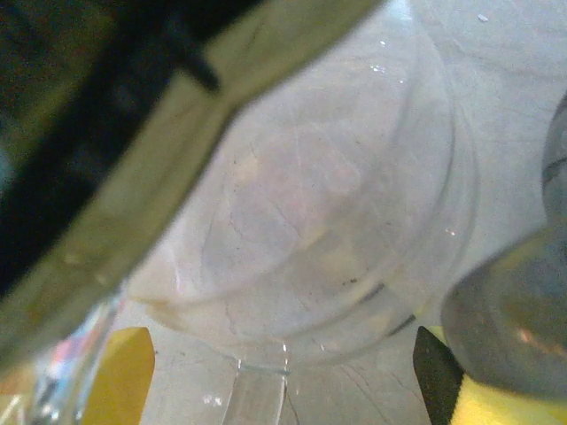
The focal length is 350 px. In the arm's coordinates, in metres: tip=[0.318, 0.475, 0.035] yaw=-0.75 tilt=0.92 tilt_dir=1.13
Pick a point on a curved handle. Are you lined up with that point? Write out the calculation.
Curved handle: pixel (259, 389)
Going straight down, the gripper lands at: (305, 346)
Offset right in the image ≈ -0.017 m
Offset up in the image ≈ -0.011 m
Image right, in the arm's axes = (cos(yaw), sin(yaw)) = (cos(-0.75), sin(-0.75)) = (0.732, -0.682)
Image up, in the arm's axes = (-sin(yaw), cos(yaw)) = (0.682, 0.732)
Move = offset right × image right + offset up × image up = -0.017 × (0.732, -0.682) + (-0.011) × (0.682, 0.732) = (-0.020, 0.004) m
Goal = tip + move = (0.318, 0.475) + (-0.020, 0.004) = (0.298, 0.479) m
Length of the move = √((-0.020)² + 0.004²) = 0.02040 m
Lined up (within 0.02 m)? 0.02040 ≥ 0.02, so no
